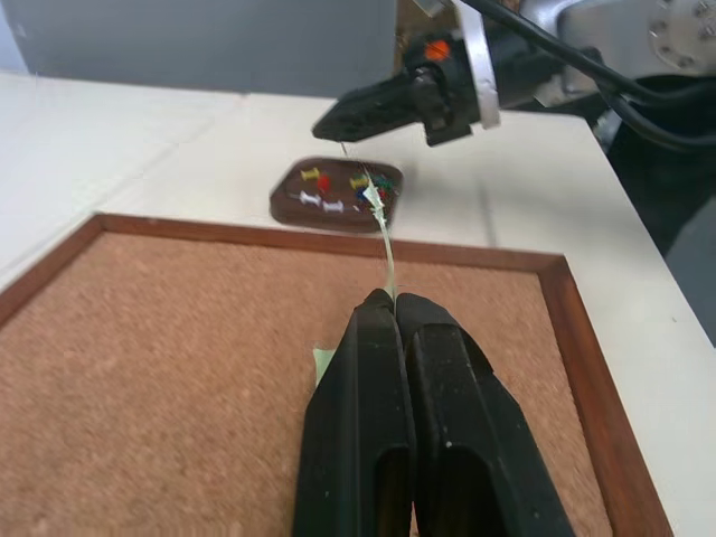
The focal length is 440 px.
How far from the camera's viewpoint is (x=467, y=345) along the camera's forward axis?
72 mm

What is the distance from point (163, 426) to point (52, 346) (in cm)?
7.5

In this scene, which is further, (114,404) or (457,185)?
(457,185)

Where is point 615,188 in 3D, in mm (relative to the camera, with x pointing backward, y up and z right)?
(-351, 67, 207)

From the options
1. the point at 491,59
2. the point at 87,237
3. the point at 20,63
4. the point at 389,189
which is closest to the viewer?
the point at 491,59

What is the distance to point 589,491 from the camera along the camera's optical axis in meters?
0.15

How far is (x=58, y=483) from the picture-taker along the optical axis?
0.15 meters

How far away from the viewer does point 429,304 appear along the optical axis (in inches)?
3.58

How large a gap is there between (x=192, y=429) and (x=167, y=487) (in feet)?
0.07

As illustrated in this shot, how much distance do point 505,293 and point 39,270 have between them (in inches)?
9.76

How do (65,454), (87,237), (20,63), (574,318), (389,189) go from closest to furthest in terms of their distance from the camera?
(65,454) < (574,318) < (87,237) < (389,189) < (20,63)

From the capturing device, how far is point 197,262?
246mm

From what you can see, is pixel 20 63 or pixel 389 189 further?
pixel 20 63

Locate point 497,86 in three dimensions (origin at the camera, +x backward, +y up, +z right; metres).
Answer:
(-0.242, 0.102, 0.077)

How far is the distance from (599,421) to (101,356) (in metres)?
0.21

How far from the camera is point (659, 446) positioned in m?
0.17

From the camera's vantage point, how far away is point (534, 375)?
0.613 ft

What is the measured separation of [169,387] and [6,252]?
0.629ft

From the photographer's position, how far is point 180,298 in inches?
8.73

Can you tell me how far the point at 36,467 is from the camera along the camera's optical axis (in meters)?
0.15

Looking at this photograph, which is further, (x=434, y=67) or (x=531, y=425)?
(x=434, y=67)

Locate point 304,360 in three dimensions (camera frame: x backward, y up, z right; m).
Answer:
(-0.191, -0.039, -0.023)

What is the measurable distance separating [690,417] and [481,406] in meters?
0.17
